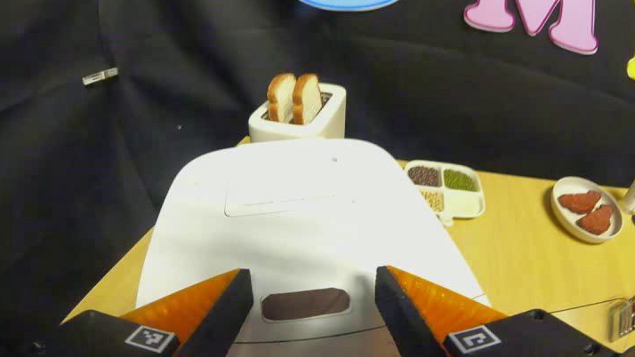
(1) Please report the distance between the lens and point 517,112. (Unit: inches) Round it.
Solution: 20 inches
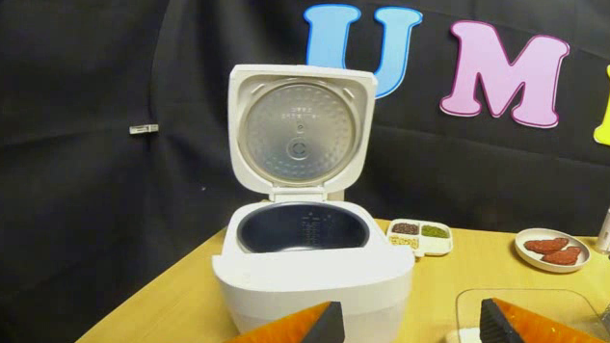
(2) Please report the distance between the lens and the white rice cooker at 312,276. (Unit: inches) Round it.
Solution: 12 inches
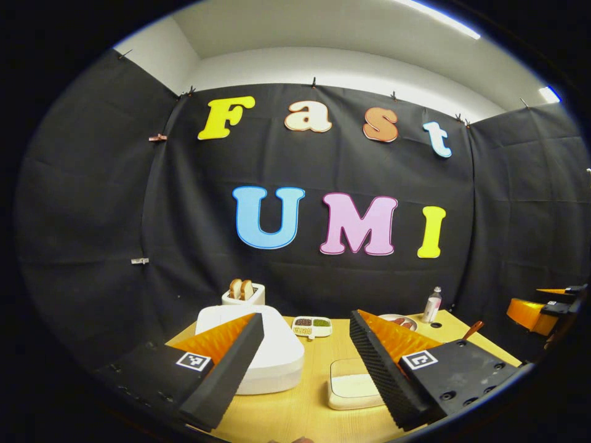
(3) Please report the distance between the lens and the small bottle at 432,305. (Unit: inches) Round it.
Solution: 24 inches
